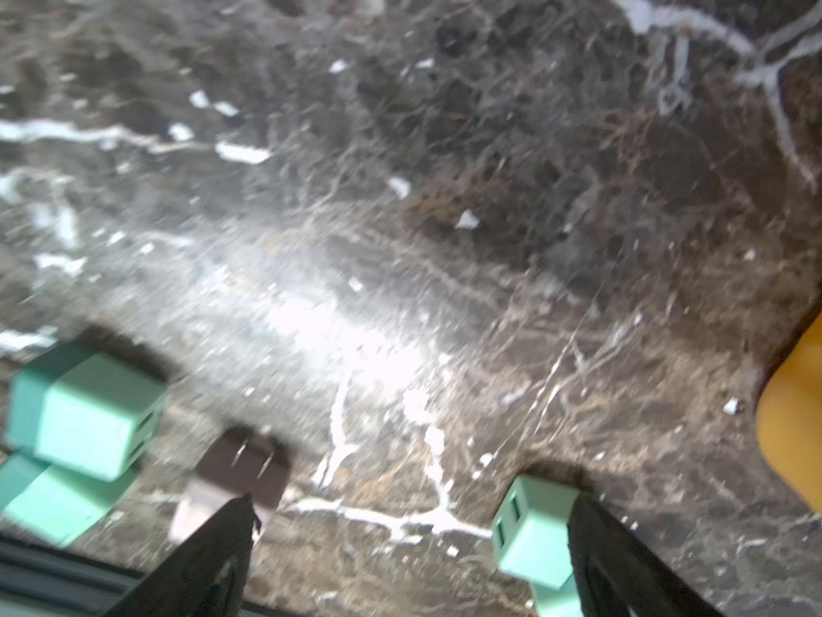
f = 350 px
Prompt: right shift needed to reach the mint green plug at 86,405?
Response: no

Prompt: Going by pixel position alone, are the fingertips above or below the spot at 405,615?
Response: above

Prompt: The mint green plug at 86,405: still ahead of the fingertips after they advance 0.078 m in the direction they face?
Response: no

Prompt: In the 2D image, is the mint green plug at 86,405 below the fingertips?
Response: no

